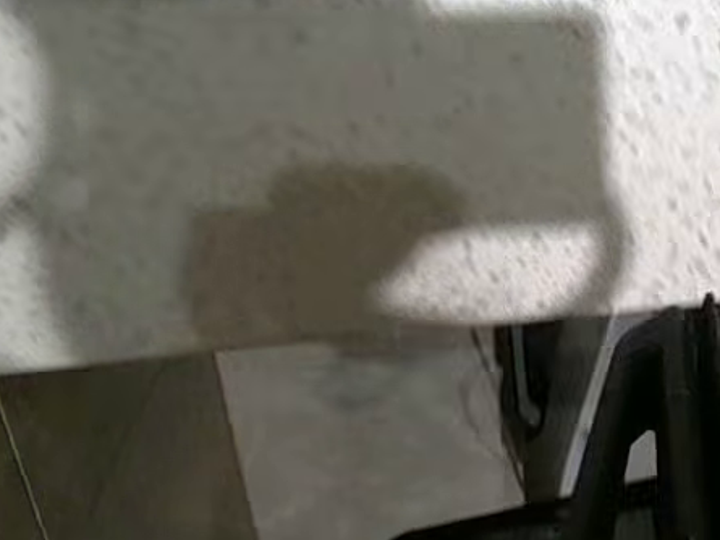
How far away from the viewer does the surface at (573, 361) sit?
102.6 cm
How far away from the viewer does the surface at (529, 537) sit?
44.7 cm
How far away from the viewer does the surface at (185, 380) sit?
117.2 cm
